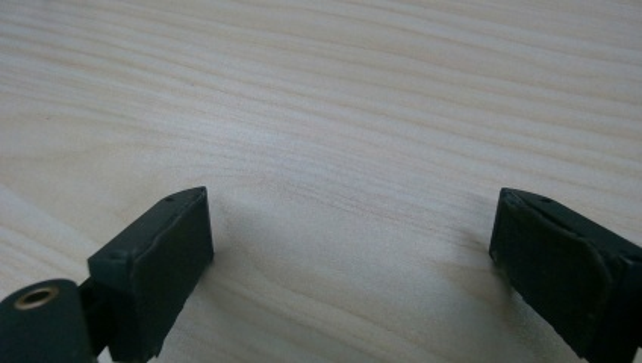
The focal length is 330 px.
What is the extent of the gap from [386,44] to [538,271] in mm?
110

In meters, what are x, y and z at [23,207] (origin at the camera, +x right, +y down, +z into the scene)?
(-0.099, 0.009, 0.108)

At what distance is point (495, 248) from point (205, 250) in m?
0.079

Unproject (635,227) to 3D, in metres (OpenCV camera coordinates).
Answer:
(0.097, 0.014, 0.101)

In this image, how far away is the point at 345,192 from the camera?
109 mm

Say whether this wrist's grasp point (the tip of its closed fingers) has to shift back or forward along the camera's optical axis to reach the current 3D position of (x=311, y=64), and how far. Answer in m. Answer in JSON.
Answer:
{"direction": "forward", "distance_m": 0.026}

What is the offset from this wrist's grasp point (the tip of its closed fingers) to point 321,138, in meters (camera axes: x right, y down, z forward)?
(-0.008, -0.022, 0.008)

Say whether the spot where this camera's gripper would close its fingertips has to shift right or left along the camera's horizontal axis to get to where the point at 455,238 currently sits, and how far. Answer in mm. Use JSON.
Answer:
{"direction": "right", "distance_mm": 32}

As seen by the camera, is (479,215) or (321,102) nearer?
(479,215)

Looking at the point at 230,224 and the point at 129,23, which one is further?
the point at 129,23

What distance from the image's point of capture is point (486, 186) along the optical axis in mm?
109

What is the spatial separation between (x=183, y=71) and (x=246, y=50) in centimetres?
2.8

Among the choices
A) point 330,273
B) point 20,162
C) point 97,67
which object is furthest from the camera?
point 97,67

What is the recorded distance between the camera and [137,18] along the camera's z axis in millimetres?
157

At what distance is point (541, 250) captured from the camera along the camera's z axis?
69mm

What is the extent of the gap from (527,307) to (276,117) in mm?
101

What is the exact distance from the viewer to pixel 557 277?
6.5 centimetres

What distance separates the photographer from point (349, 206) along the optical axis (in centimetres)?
10.7

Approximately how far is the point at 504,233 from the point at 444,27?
10.8 cm

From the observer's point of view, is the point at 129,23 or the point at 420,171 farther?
the point at 129,23

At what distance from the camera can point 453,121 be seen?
123 mm

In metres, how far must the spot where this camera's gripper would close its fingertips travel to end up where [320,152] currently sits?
0.020

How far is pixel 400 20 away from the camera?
152 mm

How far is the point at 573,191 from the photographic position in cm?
10.8

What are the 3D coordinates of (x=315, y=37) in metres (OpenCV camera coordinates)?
(-0.002, -0.065, 0.147)

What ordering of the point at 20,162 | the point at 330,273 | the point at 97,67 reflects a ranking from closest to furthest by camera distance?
the point at 330,273
the point at 20,162
the point at 97,67

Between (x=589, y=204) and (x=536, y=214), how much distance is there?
0.174ft
